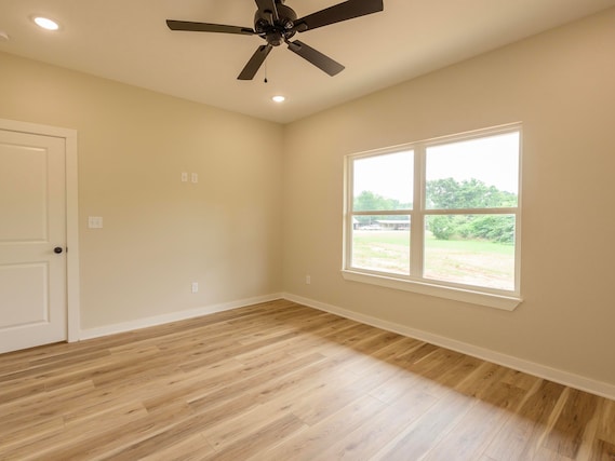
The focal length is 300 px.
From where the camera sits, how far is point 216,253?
411cm

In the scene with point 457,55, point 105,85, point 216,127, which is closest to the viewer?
point 457,55

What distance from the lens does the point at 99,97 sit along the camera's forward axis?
3194mm

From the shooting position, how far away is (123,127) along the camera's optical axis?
3343 mm

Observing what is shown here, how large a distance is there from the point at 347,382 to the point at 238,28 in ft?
8.39

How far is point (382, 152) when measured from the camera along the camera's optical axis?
3596 millimetres

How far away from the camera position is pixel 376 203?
3700 mm

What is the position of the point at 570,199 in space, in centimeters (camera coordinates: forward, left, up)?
(227, -198, 24)

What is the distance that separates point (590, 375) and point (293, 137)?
4.15 m

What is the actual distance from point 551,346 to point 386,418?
1.51 m

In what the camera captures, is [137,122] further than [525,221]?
Yes

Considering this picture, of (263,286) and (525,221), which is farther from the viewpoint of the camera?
(263,286)

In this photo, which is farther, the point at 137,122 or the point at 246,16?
the point at 137,122

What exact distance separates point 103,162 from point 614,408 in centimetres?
476

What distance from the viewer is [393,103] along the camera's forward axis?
335 cm

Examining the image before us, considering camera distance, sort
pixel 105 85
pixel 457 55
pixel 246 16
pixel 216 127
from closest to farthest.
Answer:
1. pixel 246 16
2. pixel 457 55
3. pixel 105 85
4. pixel 216 127

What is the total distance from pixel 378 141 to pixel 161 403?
10.5 feet

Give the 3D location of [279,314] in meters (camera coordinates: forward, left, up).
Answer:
(4.00, 0.37, -1.11)

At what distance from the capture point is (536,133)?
7.91ft

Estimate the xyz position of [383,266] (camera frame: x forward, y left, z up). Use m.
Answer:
(3.62, -0.90, -0.43)

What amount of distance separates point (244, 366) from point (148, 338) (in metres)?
1.28

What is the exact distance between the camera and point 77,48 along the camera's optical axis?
8.73 feet

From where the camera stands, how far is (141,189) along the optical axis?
347 cm
